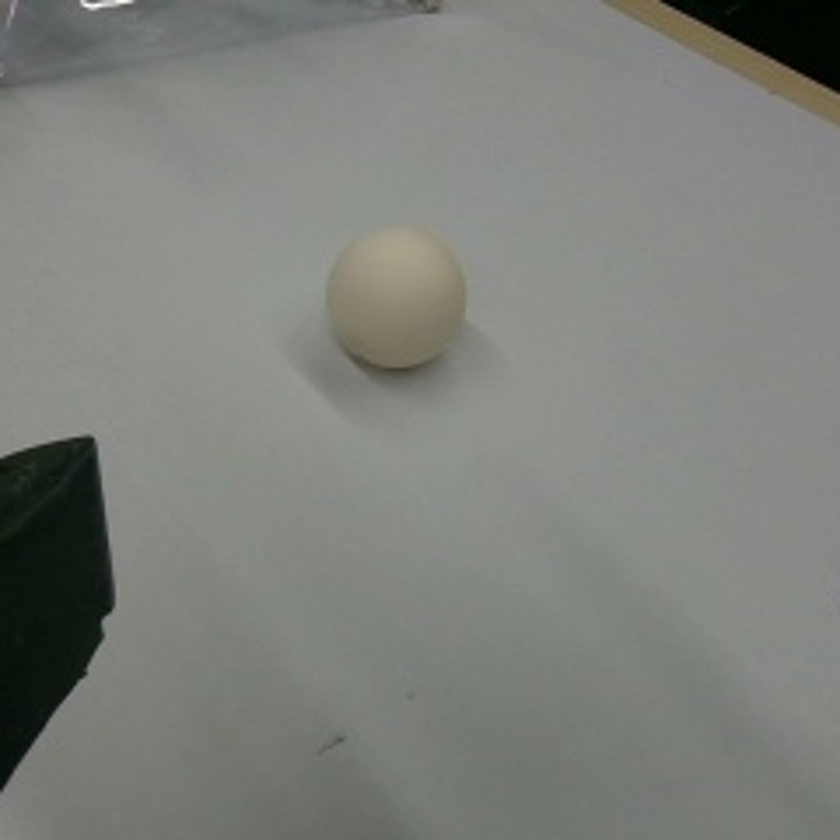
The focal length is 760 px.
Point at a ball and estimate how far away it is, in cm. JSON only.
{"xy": [397, 295], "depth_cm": 20.1}
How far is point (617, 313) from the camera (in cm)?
25.6
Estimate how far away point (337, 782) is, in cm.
15.0
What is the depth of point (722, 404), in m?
0.23
